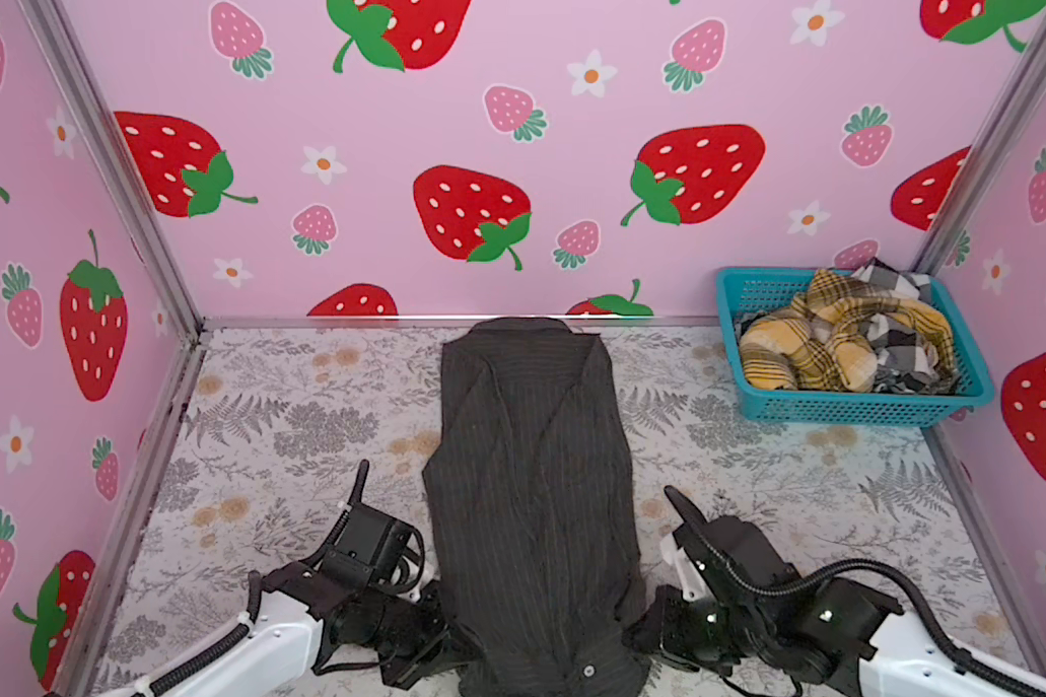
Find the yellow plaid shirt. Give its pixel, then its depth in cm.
(876, 325), 107.3 cm
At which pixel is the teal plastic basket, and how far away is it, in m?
(971, 390), 1.042 m
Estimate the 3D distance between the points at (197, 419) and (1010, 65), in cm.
120.5
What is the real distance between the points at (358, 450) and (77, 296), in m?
0.42
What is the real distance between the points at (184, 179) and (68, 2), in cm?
24.9
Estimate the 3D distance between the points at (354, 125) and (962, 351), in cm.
91.6
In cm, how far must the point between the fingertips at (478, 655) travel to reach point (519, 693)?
7.6
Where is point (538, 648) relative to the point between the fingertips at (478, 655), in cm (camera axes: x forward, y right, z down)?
5.5, 6.9, 1.1
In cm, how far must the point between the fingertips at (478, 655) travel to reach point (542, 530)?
20.7
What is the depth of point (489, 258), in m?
1.18
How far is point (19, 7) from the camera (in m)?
0.84
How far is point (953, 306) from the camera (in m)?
1.12
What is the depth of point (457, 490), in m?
1.02
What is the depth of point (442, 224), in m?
1.13
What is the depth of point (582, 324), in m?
1.23
